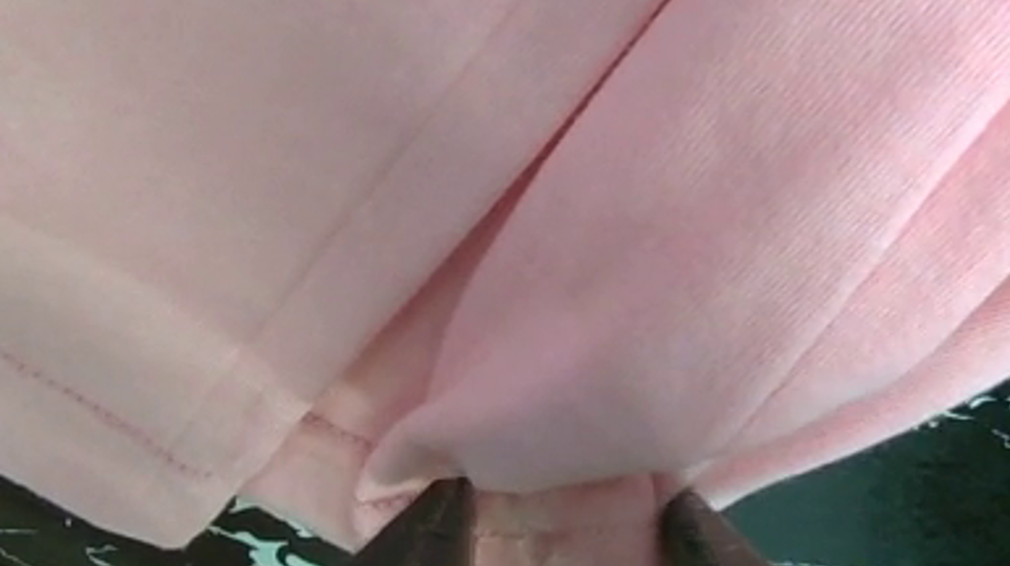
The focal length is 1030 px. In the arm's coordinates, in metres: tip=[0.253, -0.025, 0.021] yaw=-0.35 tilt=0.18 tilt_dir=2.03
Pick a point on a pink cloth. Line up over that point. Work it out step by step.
Pink cloth: at (594, 127)
Going straight down, the gripper lands at: (565, 511)
Error right in the image ≈ 0.002 m
Error up in the image ≈ 0.057 m
Image right, in the arm's axes = (cos(yaw), sin(yaw)) = (cos(-0.35), sin(-0.35)) = (0.939, -0.343)
Image up, in the arm's axes = (-sin(yaw), cos(yaw)) = (0.343, 0.939)
Move = error right × image right + error up × image up = 0.002 × (0.939, -0.343) + 0.057 × (0.343, 0.939) = (0.021, 0.053) m
New position = tip + move = (0.253, -0.025) + (0.021, 0.053) = (0.274, 0.028) m
Length of the move = √(0.021² + 0.053²) = 0.057 m
Lined up to begin with (within 0.02 m)? 0.057 ≥ 0.02, so no
